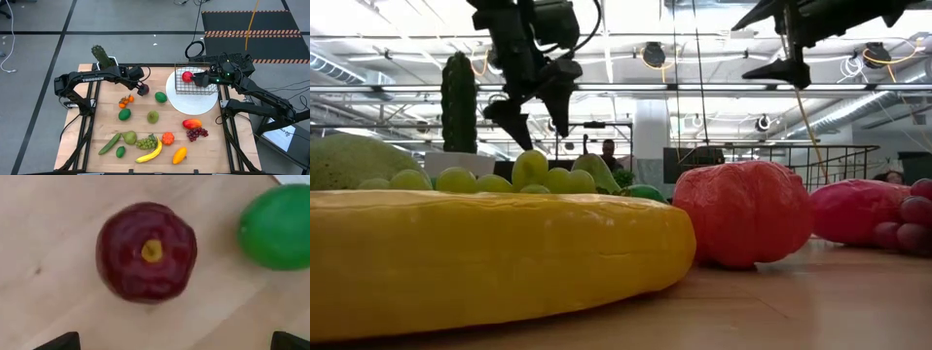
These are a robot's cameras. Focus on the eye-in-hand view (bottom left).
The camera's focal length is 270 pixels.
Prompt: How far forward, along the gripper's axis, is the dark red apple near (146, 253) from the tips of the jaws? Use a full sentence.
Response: The dark red apple near (146, 253) lies ahead of the gripper tips, along the gripper axis, by 0.05 metres.

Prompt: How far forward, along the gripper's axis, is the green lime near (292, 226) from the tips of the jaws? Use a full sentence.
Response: The green lime near (292, 226) lies ahead of the gripper tips, along the gripper axis, by 0.10 metres.

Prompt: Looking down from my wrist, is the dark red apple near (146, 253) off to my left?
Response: yes

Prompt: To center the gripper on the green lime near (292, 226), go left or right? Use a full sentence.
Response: To grasp the green lime near (292, 226), the jaws have to slide right.

